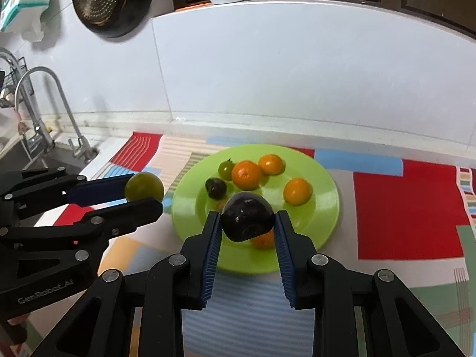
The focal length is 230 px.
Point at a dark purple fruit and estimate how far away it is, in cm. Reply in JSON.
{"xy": [248, 220], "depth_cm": 10.8}
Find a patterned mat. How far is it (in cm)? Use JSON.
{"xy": [405, 209], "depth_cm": 25.7}
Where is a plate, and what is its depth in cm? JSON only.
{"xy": [321, 212], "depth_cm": 25.8}
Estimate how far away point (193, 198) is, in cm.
29.5
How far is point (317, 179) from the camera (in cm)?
30.3
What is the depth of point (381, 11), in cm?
21.4
